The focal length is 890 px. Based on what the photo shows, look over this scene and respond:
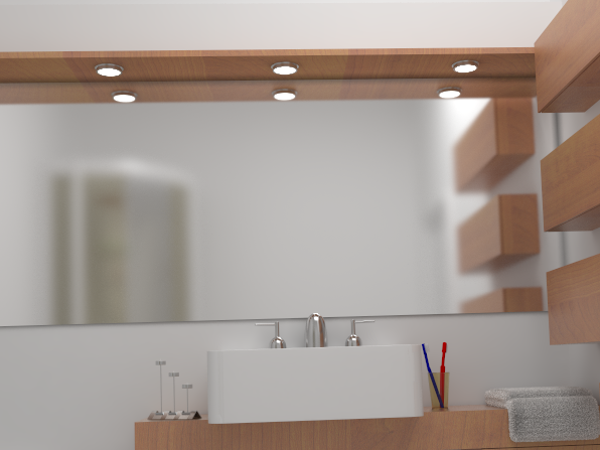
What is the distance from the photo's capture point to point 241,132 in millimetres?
3324

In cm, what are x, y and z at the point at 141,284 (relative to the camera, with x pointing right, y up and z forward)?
(-57, -21, 323)

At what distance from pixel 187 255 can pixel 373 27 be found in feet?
3.48

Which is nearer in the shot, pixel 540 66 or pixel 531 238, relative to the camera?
pixel 540 66

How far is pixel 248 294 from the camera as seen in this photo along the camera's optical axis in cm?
323

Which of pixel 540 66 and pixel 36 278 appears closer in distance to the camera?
pixel 540 66

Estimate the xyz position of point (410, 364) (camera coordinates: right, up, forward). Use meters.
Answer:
(0.33, -0.42, 2.67)

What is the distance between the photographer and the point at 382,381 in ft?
8.72

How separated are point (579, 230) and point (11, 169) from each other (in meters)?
2.01

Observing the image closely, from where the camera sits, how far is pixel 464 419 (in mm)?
2832

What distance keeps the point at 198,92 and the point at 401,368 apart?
4.36 ft

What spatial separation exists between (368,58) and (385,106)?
26 cm

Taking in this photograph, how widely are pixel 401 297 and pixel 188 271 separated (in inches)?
30.6

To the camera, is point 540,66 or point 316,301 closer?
point 540,66

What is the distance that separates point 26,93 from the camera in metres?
3.33

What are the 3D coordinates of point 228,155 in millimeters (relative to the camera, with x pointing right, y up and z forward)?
(-263, 253, 3310)

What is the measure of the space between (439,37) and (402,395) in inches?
53.1

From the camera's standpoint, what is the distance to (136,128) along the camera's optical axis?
131 inches

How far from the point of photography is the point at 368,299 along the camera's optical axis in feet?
10.6

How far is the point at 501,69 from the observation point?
10.8ft

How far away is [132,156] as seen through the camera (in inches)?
130
